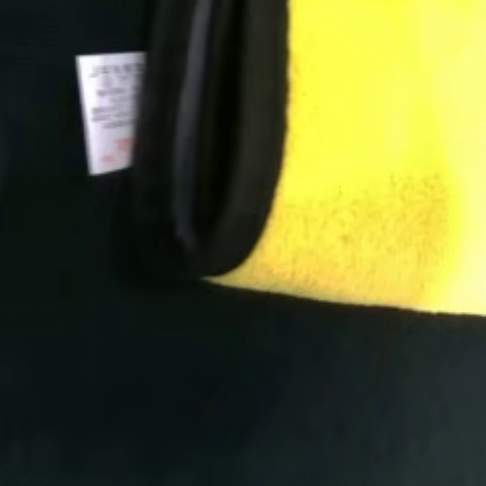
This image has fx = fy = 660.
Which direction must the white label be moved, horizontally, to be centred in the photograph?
right
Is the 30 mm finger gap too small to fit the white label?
no
